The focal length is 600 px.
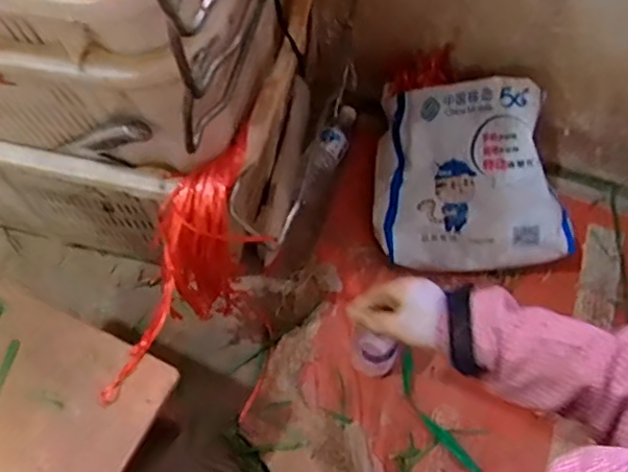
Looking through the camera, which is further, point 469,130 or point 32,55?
point 469,130

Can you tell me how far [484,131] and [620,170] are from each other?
1.061ft

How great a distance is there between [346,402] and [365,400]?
2.8cm

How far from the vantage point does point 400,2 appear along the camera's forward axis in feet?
3.017

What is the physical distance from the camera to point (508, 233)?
887 mm

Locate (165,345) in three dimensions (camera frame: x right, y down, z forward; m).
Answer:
(-0.223, 0.164, 0.903)

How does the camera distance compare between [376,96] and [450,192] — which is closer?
[450,192]

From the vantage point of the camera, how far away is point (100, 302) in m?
0.939

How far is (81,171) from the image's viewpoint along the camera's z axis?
2.177 ft

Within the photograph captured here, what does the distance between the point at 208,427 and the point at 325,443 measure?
0.170 meters

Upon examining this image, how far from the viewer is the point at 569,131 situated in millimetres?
980

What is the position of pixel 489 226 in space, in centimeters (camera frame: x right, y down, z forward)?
(25.8, -1.5, 88.5)

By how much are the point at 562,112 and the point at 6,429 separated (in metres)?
0.909

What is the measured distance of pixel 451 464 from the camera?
0.842 metres

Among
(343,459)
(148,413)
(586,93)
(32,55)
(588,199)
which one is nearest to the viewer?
(32,55)

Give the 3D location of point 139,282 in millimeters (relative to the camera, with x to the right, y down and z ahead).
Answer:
(-279, 74, 960)

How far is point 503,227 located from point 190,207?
47.3 cm

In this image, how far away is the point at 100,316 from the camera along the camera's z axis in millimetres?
930

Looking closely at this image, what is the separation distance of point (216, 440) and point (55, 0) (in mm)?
638

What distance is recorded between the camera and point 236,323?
0.937 metres

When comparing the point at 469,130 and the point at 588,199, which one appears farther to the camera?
the point at 588,199

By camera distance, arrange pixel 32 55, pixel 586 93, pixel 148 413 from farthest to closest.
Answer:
pixel 586 93 > pixel 148 413 > pixel 32 55

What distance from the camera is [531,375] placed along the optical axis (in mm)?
479
